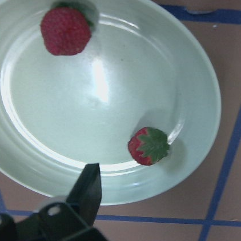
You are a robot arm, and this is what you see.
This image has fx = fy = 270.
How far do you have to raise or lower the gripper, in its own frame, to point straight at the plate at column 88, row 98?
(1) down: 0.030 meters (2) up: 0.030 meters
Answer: 2
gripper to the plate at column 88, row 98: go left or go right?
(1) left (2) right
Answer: 1
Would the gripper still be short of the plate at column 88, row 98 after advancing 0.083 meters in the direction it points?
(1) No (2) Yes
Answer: 1
